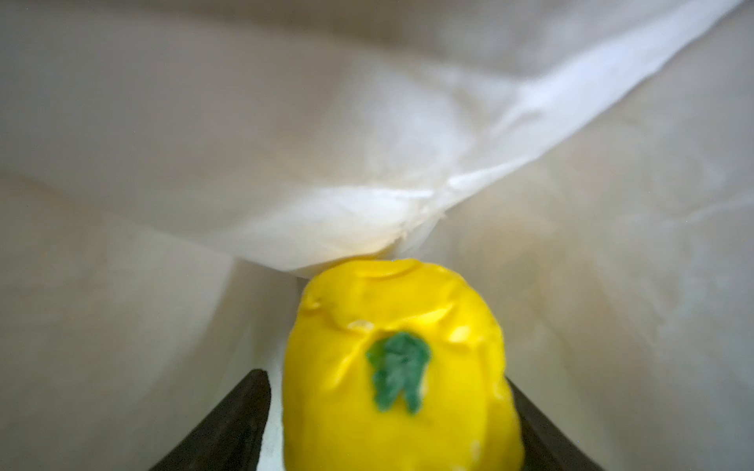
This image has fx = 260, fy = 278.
[INFO] gap fingertips the yellow knobbly fruit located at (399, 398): 0.045 meters.
